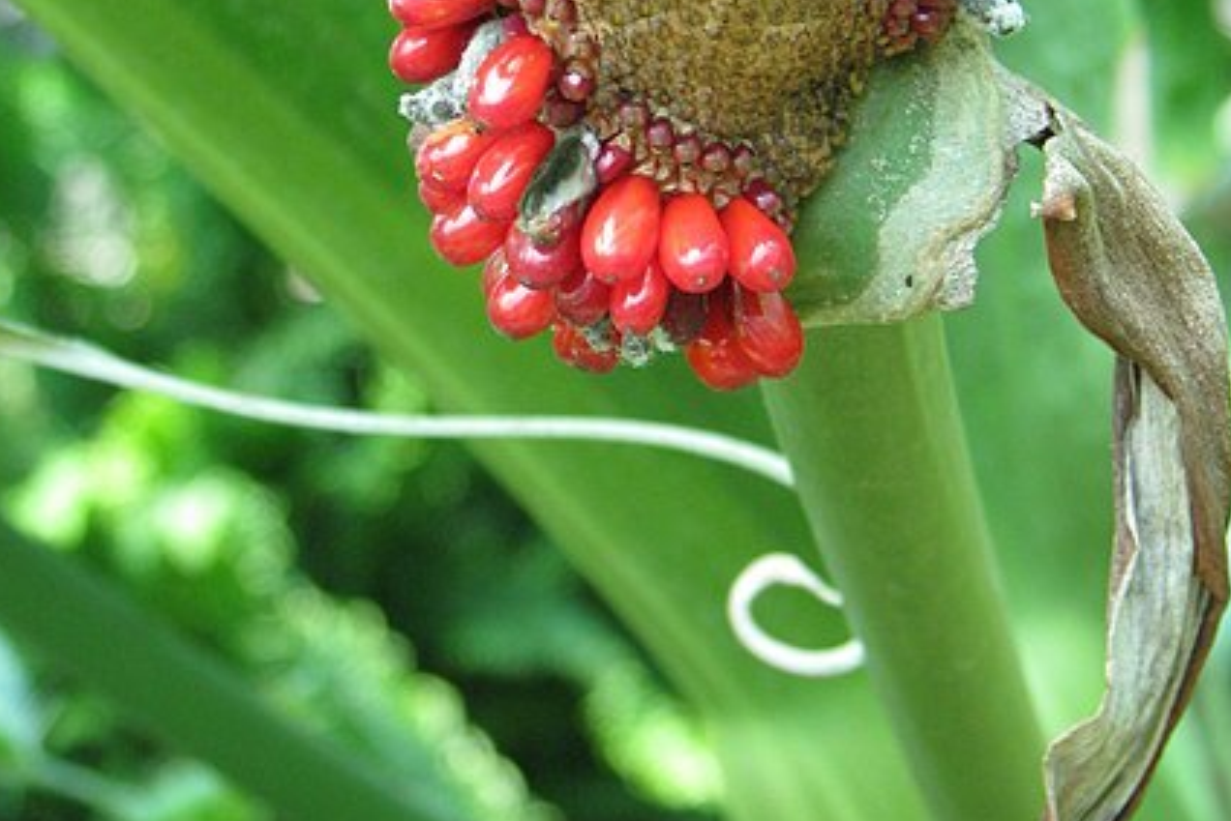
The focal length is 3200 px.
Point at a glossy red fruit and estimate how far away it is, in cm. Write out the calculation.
Location: (622, 227)
Endpoints: (605, 279), (643, 175)
Size in pixels = sqrt((643 - 605)^2 + (279 - 175)^2) = 111 px
Actual size: about 1.1 cm
Depth = focal length * actual size / size in pixels = 3200 * 1.1 / 111 = 31.7 cm
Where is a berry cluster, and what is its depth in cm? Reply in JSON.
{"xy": [616, 158], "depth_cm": 31.6}
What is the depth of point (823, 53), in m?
0.313
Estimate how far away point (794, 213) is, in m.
0.320
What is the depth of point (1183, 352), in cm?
32.5
